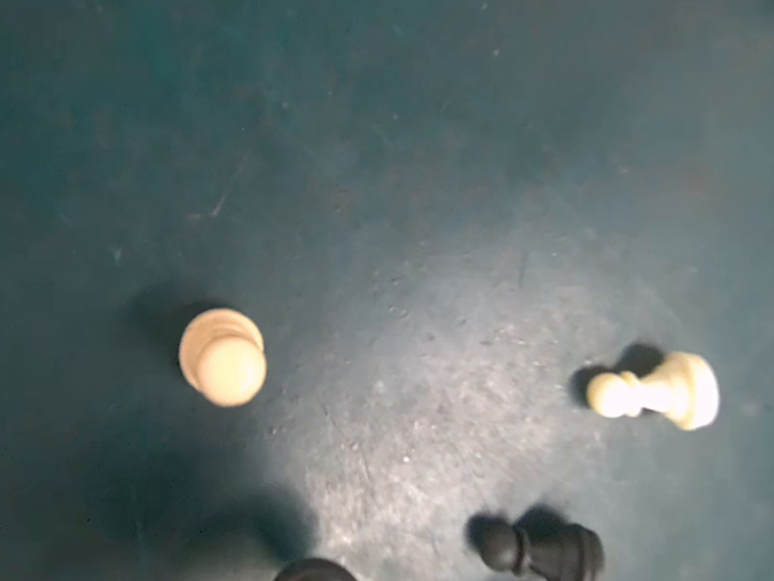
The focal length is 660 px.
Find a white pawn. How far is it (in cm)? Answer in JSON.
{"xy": [680, 394], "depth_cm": 14.3}
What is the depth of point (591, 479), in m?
0.148
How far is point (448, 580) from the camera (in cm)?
14.1
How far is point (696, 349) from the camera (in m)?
0.153
